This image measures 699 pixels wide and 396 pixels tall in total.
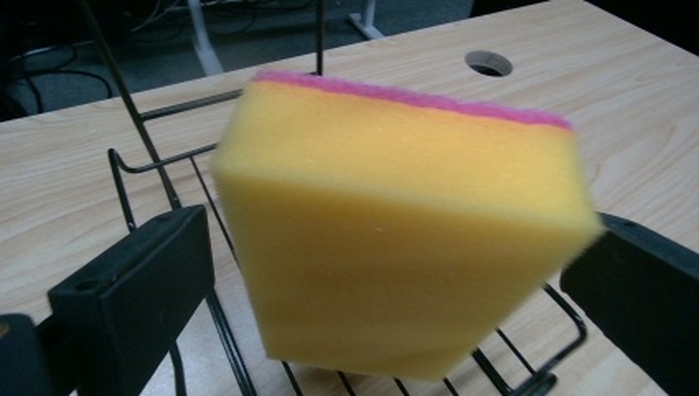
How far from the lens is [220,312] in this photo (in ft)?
0.61

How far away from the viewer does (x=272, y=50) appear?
1.57 meters

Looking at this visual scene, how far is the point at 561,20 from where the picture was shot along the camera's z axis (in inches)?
17.63

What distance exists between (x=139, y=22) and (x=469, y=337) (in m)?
1.87

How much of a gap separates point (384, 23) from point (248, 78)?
5.563 ft

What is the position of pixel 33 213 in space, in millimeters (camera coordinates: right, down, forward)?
(-191, 9, 215)

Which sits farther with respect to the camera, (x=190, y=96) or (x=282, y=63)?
(x=282, y=63)

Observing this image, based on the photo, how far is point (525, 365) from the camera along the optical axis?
0.599ft

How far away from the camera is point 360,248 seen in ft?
0.20

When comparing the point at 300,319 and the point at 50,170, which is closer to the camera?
the point at 300,319

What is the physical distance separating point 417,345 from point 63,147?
0.904ft

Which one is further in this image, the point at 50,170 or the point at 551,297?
the point at 50,170

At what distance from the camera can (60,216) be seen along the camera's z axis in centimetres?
21.5

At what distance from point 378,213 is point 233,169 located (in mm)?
26

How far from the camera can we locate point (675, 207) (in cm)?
26.2

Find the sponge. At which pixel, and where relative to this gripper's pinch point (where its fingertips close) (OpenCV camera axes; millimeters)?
(396,230), offset (-1, -2, -48)

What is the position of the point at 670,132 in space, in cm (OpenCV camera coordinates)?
(28.7, -5.9, 31.8)

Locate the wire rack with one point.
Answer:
(140, 119)

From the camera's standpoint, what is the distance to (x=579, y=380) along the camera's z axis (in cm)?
18.1
